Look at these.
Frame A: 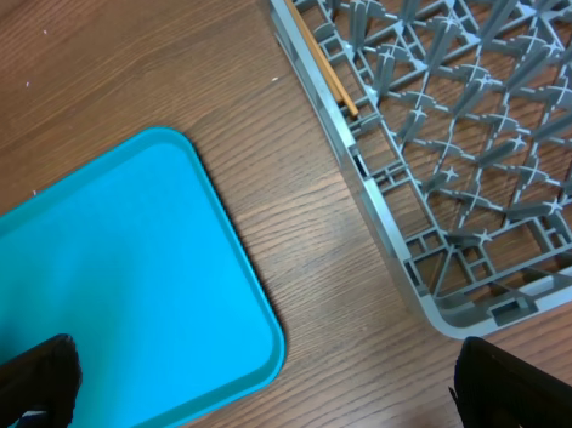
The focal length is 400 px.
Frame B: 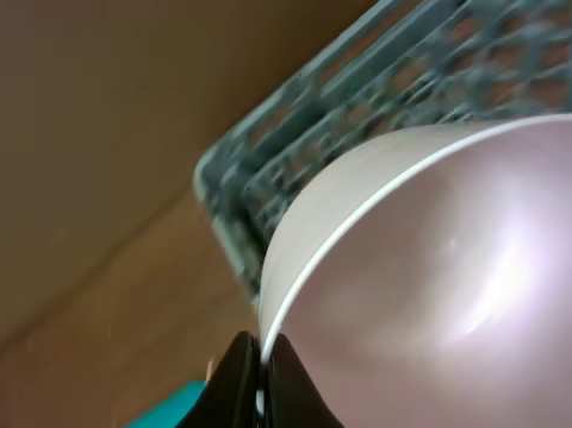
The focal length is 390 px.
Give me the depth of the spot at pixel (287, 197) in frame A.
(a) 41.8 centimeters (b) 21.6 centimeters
a
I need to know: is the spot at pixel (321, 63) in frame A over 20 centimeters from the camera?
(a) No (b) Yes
b
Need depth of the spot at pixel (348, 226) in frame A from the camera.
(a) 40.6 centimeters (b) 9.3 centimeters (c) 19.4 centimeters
a
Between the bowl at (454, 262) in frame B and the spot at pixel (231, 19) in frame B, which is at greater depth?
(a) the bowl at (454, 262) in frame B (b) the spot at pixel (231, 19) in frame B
b
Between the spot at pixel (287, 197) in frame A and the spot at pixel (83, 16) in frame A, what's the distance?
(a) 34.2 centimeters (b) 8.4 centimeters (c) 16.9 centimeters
a
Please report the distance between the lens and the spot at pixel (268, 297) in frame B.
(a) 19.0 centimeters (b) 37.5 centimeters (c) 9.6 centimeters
c
